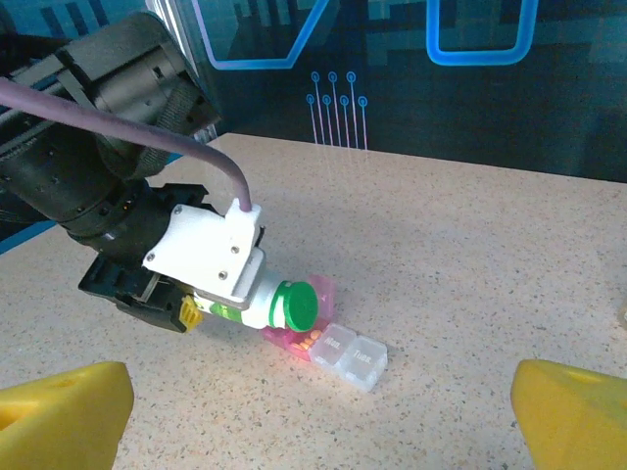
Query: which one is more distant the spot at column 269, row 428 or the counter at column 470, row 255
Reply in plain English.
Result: Out of the spot at column 269, row 428 and the counter at column 470, row 255, the one further from the camera is the counter at column 470, row 255.
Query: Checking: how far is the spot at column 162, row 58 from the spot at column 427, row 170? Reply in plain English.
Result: Measured in 3D, the distance from the spot at column 162, row 58 to the spot at column 427, row 170 is 461 mm.
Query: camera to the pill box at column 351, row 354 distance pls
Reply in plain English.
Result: The pill box at column 351, row 354 lies at roughly 311 mm from the camera.
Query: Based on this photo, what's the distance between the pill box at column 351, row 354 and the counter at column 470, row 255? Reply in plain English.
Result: The estimated distance from the counter at column 470, row 255 to the pill box at column 351, row 354 is 192 mm.
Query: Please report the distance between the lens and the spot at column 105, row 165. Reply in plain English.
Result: Measured from the camera, the spot at column 105, row 165 is 223 mm away.
